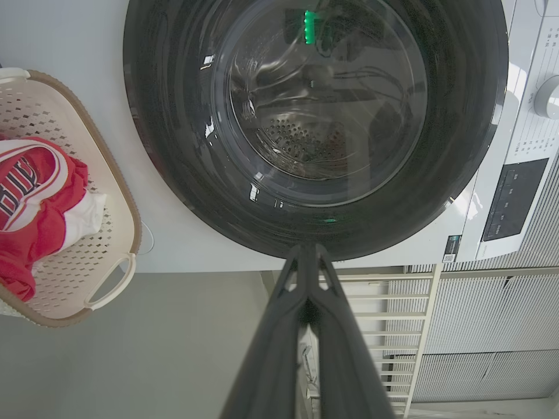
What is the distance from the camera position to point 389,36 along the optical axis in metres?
0.355

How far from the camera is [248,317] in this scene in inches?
60.97

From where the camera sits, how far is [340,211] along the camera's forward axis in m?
0.488

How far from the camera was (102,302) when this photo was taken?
0.436m

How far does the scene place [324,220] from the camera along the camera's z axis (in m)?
0.498

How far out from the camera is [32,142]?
1.334 ft

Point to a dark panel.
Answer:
(511, 198)

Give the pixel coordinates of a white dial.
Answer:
(555,96)
